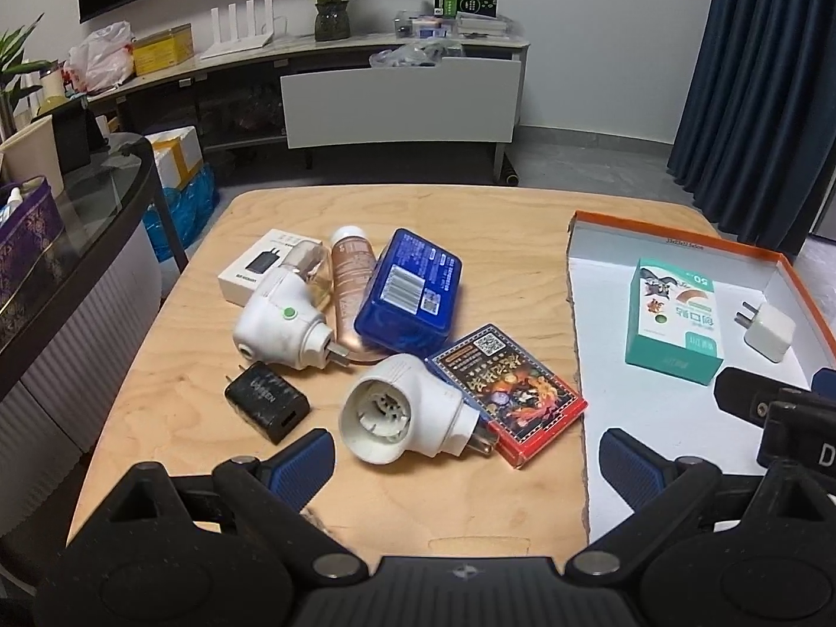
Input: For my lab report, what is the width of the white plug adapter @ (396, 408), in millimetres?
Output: 67 mm.
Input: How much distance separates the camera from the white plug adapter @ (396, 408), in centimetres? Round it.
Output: 23 cm.
